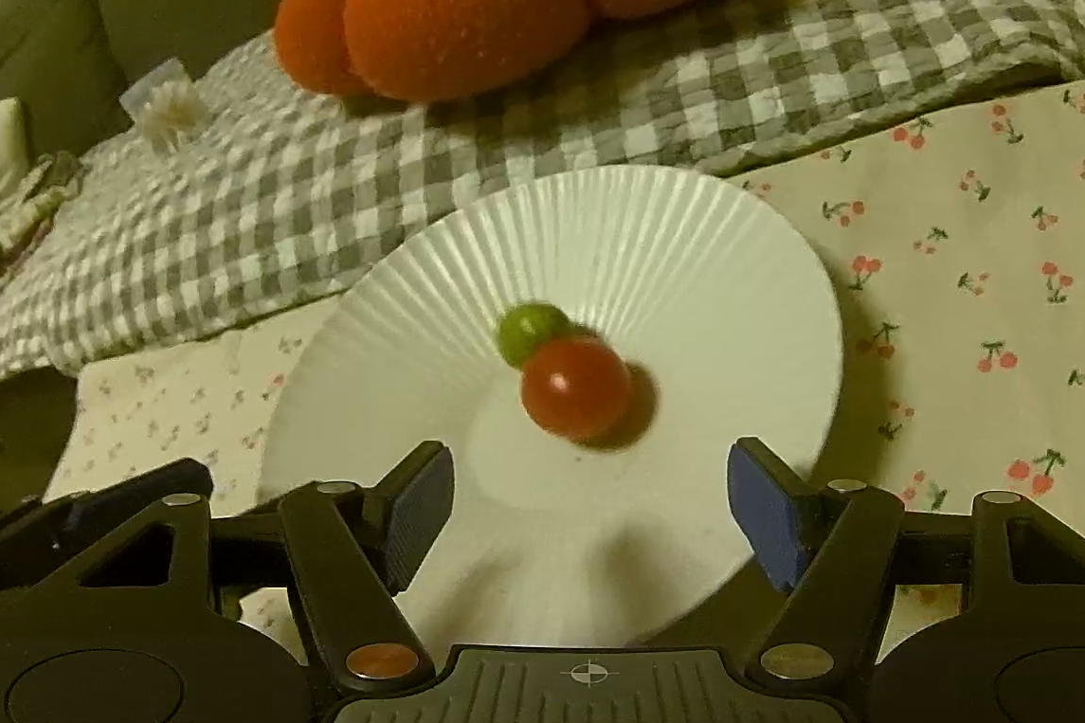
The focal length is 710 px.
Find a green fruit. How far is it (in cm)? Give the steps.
Position in the image: (524, 329)
Edges: (499, 350), (556, 307)
Apparent size = √((556 - 499)² + (350 - 307)²) = 71 px
Actual size ≈ 2.8 cm
Distance from the camera = focal length · actual size / apparent size = 710 · 2.8 / 71 = 28.0 cm
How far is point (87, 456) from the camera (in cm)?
39.6
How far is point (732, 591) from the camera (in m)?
0.19
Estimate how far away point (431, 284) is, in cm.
30.0
